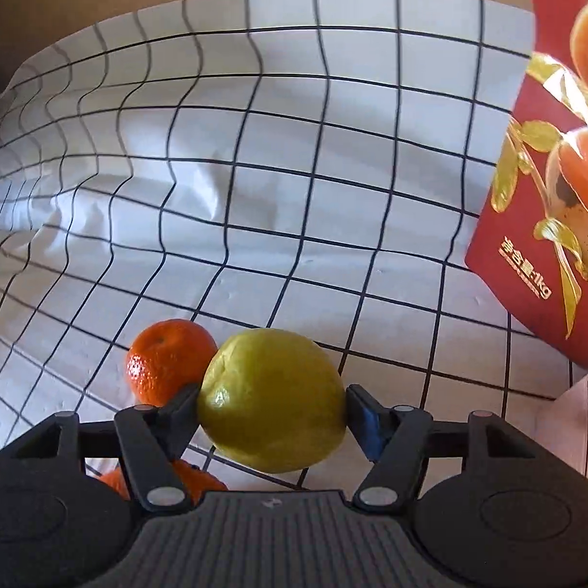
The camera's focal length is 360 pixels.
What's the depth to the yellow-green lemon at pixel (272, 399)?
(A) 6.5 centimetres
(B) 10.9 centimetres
(B)

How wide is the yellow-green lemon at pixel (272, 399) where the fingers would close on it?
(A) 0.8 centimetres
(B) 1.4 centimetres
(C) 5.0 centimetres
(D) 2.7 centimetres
(C)

